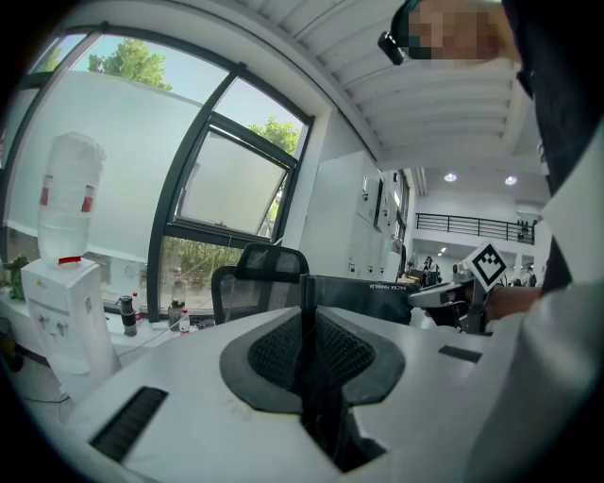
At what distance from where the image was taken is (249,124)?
1.009m

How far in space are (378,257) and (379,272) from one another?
6.74 inches

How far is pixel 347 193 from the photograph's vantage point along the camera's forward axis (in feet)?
2.852

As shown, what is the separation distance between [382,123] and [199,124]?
2066mm

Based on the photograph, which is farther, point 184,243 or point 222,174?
point 222,174

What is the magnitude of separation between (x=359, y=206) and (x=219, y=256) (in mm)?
1193

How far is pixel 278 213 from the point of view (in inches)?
49.91

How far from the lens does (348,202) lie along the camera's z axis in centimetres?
85.3

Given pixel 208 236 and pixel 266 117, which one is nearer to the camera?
pixel 208 236

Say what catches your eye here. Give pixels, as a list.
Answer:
- bag (363, 297)

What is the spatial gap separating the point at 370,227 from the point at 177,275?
5.105 feet

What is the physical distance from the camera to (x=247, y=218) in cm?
135.3

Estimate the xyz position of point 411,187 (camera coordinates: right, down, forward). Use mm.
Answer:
(5201, -2553, 5716)

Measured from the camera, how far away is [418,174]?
4.894 m

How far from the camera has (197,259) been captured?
102.4 cm

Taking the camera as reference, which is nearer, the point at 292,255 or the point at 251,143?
the point at 292,255

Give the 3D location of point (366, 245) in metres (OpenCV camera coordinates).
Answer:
(0.448, 0.043, 0.963)

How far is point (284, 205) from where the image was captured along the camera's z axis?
127.4cm
